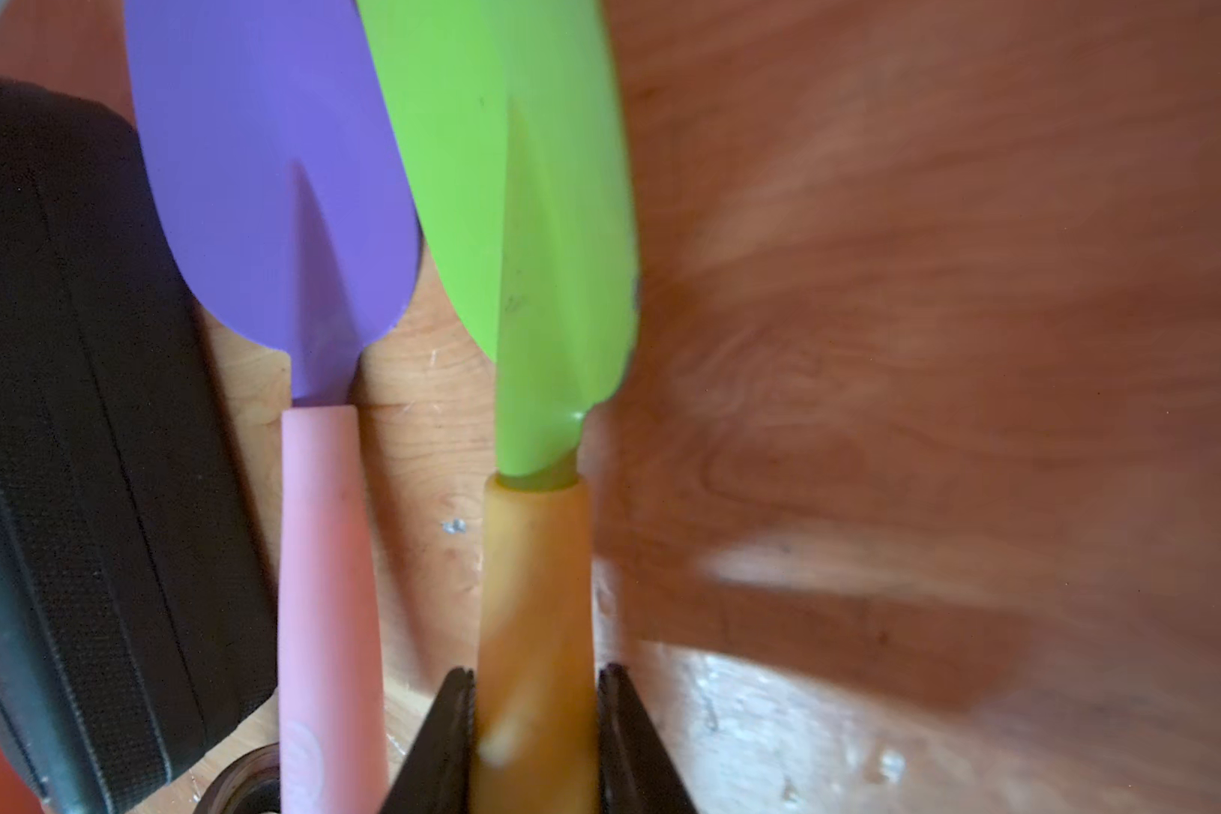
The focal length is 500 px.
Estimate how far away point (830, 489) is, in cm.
7.7
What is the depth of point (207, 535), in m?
0.16
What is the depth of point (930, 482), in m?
0.07
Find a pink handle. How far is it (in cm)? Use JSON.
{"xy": [324, 593], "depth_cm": 12.0}
